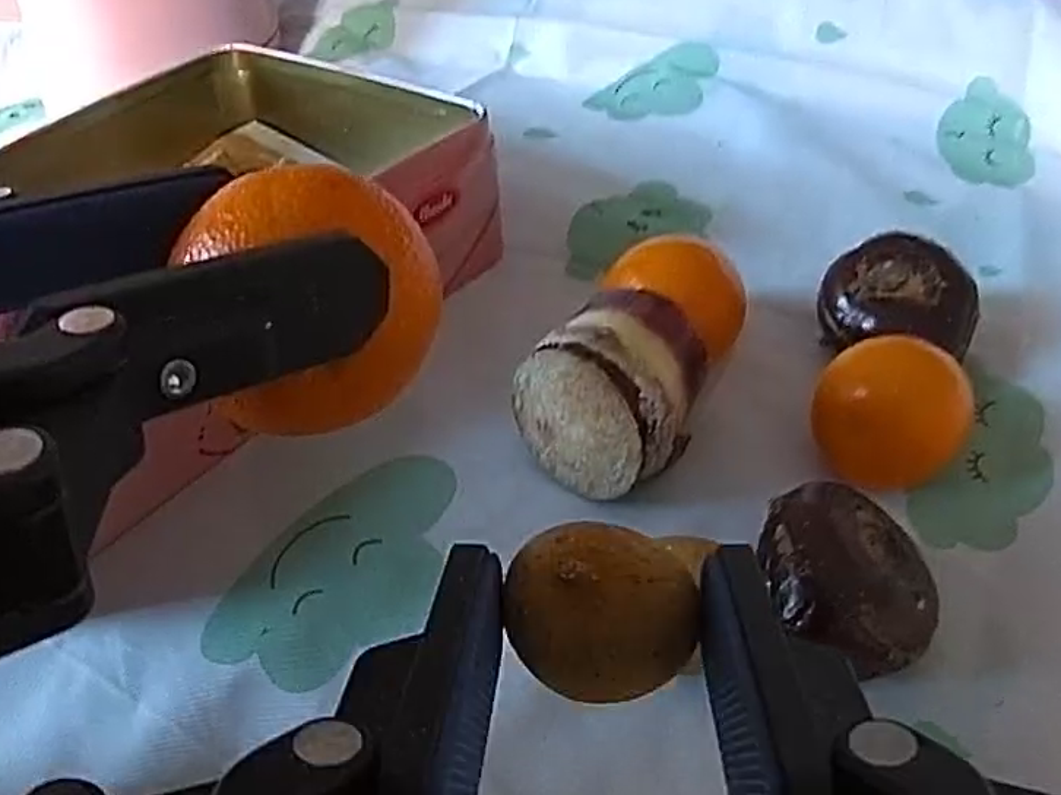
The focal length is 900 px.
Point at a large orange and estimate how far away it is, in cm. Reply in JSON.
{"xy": [895, 398], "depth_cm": 19.1}
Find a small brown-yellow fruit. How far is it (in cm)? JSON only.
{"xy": [595, 602], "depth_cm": 11.1}
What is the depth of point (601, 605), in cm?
11.1
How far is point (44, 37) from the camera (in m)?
0.375
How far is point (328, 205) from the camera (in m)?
0.139
